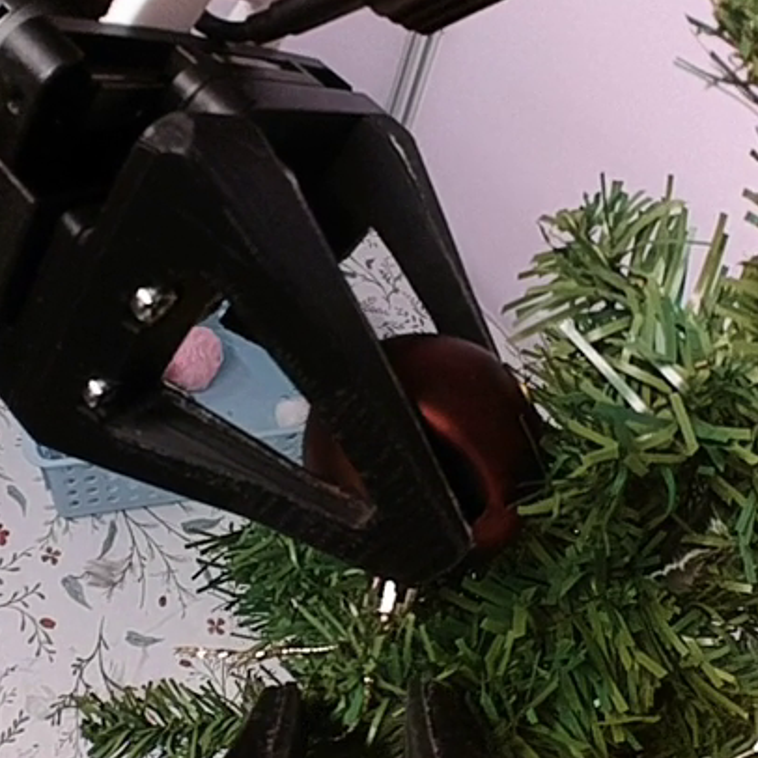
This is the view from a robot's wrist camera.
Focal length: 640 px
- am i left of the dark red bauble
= Yes.
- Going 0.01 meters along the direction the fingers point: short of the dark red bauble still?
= Yes.
